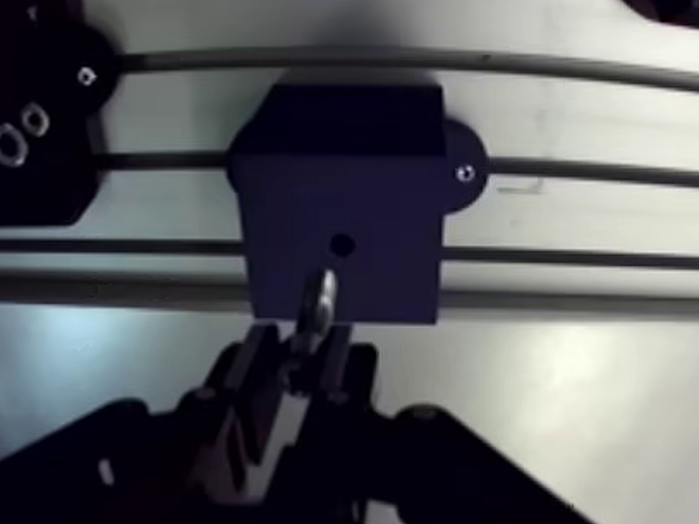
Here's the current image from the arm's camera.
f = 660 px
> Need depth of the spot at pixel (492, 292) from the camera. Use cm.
Approximately 33.9 cm.
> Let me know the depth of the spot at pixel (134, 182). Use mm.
Approximately 317 mm.
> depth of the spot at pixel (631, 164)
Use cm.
Approximately 28.7 cm.
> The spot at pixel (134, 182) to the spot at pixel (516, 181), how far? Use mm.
Approximately 186 mm.
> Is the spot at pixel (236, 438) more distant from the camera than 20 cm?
Nope.
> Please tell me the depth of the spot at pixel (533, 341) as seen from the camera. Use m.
Approximately 0.343 m.
